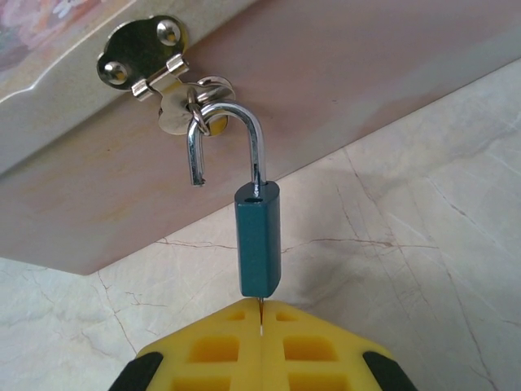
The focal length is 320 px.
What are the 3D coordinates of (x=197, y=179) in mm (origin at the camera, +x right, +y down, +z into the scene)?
(-16, -5, 86)

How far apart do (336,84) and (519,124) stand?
60mm

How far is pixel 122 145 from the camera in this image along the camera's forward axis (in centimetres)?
9.6

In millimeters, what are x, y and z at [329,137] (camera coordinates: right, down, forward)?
(27, -22, 120)

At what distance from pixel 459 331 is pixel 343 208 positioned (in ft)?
0.164

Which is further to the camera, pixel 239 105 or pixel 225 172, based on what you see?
pixel 225 172

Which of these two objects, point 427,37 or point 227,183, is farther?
point 227,183

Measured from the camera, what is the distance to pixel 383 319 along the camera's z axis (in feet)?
0.317

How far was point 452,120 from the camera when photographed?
0.365 ft

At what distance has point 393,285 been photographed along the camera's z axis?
9.9cm

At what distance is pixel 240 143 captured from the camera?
0.110 metres

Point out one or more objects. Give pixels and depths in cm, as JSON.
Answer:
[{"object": "key", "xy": [260, 305], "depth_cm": 8.6}, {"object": "marbled table", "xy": [423, 245], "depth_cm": 10.0}, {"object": "teal padlock", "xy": [259, 240], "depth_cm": 8.2}]

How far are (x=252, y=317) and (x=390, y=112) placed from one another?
0.087 meters

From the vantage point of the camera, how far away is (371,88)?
4.11 inches

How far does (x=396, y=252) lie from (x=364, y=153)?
39 millimetres

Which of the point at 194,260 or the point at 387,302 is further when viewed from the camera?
the point at 194,260

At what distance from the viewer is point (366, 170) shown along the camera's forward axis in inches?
4.66

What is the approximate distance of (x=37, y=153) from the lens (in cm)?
9.0
